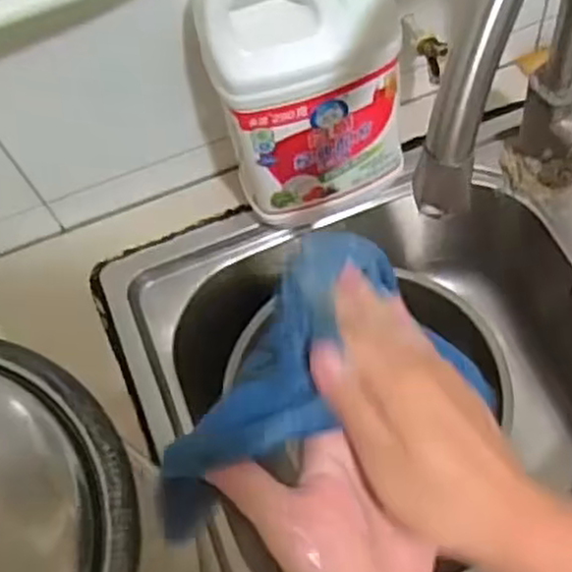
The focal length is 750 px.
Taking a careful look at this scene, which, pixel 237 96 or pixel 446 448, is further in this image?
pixel 237 96

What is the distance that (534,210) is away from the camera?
26.52 inches

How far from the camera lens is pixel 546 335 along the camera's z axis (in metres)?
0.74

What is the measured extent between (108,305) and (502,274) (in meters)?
0.40

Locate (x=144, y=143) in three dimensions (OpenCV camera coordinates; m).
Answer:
(-0.136, -0.138, 0.753)

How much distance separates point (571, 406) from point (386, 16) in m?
0.42

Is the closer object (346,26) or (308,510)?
(308,510)

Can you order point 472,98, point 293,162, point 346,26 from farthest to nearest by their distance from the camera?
point 293,162 > point 346,26 > point 472,98

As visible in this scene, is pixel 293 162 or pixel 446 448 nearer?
pixel 446 448

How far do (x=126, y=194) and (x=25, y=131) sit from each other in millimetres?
112

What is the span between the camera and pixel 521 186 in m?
0.69

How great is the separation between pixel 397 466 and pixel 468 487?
3.1 cm

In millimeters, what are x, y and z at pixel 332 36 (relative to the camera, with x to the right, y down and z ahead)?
(34, -174, 534)

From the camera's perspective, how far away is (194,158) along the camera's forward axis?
716 millimetres

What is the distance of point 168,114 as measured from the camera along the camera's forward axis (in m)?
0.76

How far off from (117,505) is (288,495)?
13.1 centimetres

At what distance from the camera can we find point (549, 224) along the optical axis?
0.67 metres

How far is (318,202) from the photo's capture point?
64.9cm

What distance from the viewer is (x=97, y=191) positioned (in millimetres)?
716

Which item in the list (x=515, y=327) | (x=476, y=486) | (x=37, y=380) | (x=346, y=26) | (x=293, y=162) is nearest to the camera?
(x=476, y=486)

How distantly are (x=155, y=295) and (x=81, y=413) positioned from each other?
0.909ft

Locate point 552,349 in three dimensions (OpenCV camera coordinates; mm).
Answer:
(270, 64, 738)

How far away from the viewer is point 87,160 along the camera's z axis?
707 millimetres
